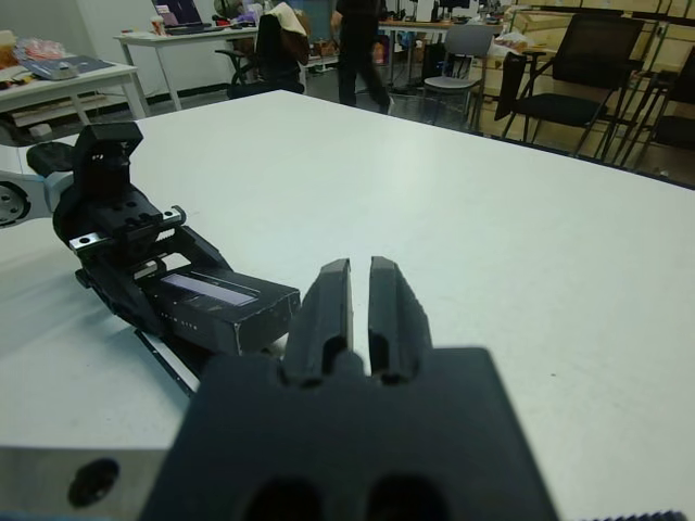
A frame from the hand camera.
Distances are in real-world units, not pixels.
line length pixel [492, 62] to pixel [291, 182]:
102.3 in.
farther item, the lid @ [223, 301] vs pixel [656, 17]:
Pixel [656, 17].
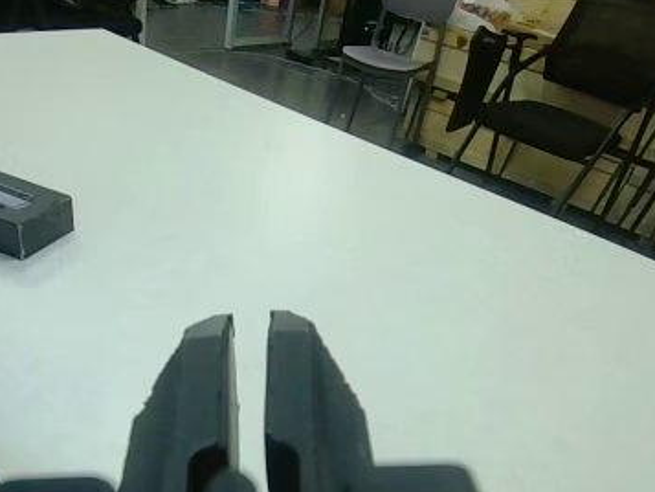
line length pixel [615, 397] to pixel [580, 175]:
88.3 in.
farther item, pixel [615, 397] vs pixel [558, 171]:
Pixel [558, 171].
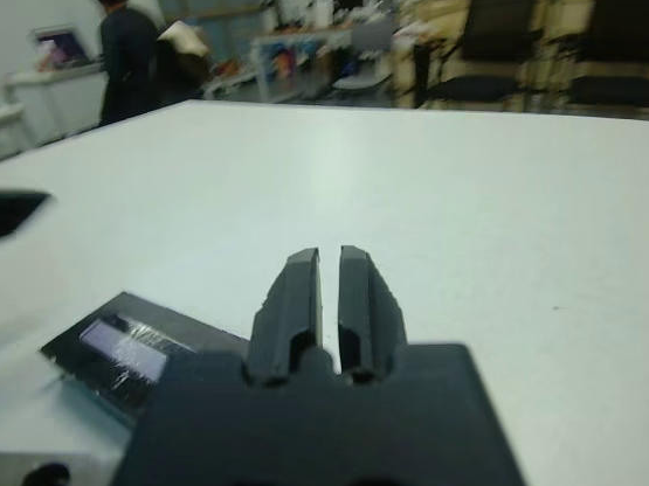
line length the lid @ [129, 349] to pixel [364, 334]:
6.1 in.
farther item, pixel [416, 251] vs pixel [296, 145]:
Pixel [296, 145].
